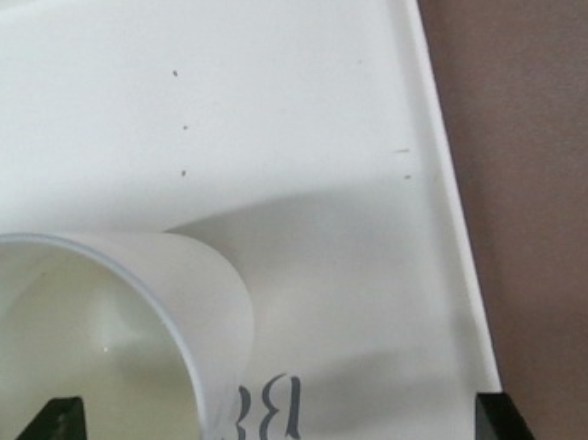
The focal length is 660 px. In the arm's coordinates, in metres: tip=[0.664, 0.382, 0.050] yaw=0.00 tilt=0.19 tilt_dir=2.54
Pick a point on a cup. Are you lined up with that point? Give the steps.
Cup: at (133, 324)
Spot straight below the gripper: (313, 351)
Error right in the picture ~ -0.059 m
Error up in the picture ~ 0.008 m
Picture right, in the arm's axes = (cos(yaw), sin(yaw)) = (cos(0.00), sin(0.00)) = (1.000, 0.000)
Picture up, in the arm's axes = (-sin(yaw), cos(yaw)) = (0.000, 1.000)
Move = error right * picture right + error up * picture up = -0.059 * (1.000, 0.000) + 0.008 * (0.000, 1.000) = (-0.059, 0.008) m
Goal = tip + move = (0.664, 0.382) + (-0.059, 0.008) = (0.605, 0.390) m
Length of the move = sqrt((-0.059)**2 + 0.008**2) = 0.060 m
Lined up (within 0.02 m)? 0.060 >= 0.02, so no
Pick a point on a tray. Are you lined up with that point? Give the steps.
Tray: at (208, 74)
Spot straight below the gripper: (313, 351)
Error right in the picture ~ -0.033 m
Error up in the picture ~ 0.090 m
Picture right, in the arm's axes = (cos(yaw), sin(yaw)) = (cos(0.00), sin(0.00)) = (1.000, 0.000)
Picture up, in the arm's axes = (-sin(yaw), cos(yaw)) = (0.000, 1.000)
Move = error right * picture right + error up * picture up = -0.033 * (1.000, 0.000) + 0.090 * (0.000, 1.000) = (-0.033, 0.090) m
Goal = tip + move = (0.664, 0.382) + (-0.033, 0.090) = (0.631, 0.472) m
Length of the move = sqrt((-0.033)**2 + 0.090**2) = 0.096 m
Lined up (within 0.02 m)? 0.096 >= 0.02, so no
